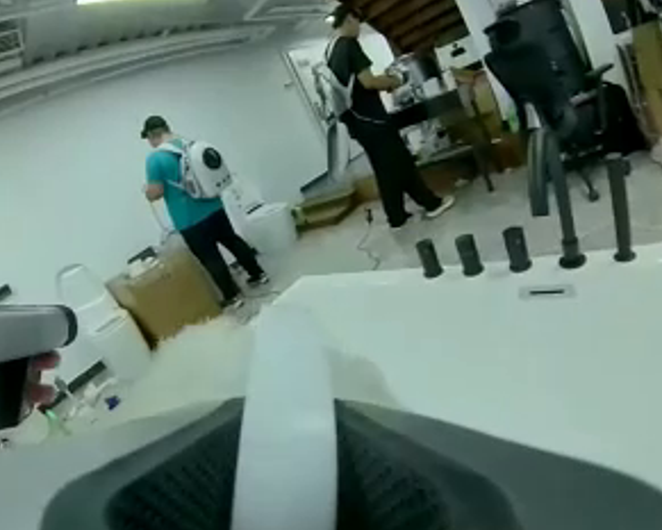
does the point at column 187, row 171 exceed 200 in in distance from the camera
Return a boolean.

False

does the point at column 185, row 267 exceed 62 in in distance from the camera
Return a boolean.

True

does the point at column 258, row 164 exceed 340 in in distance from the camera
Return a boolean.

False

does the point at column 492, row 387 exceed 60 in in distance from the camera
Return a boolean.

False

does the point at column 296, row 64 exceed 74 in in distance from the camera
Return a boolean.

True

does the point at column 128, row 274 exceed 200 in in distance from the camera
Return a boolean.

False

